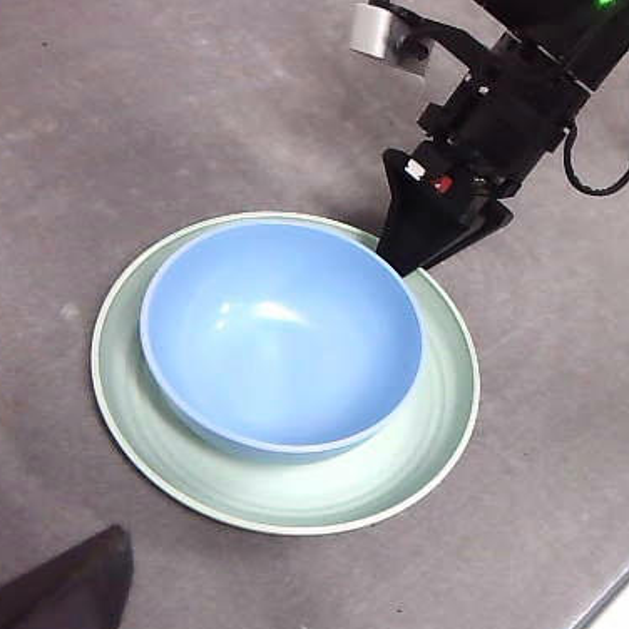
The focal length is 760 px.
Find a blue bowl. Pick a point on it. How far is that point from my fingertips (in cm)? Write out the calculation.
Where the fingertips would meet: at (421, 542), depth ≈ 12.3 cm
Blue bowl: at (281, 330), depth ≈ 42.3 cm
Ahead = object depth - fingertip depth = 42.3 - 12.3 = 30.0 cm
Right of the fingertips ≈ -7.6 cm
Down from the fingertips ≈ -4.6 cm
Straight-line distance = sqrt(ahead^2 + right^2 + down^2) = sqrt(30.0^2 + (-7.6)^2 + (-4.6)^2) = 31.3 cm
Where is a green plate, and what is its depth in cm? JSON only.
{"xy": [353, 489], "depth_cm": 38.4}
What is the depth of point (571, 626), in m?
0.380
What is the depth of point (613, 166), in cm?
60.3
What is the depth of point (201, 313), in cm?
40.2
